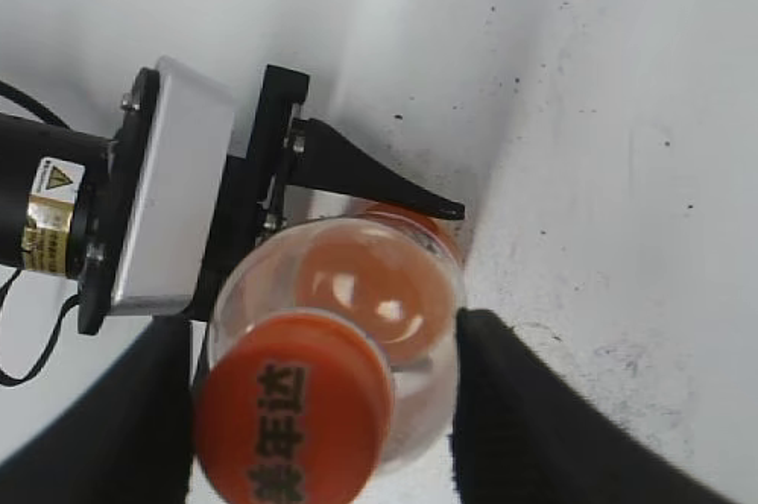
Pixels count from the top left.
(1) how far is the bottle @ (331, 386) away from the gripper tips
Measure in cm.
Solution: It's 0.6 centimetres.
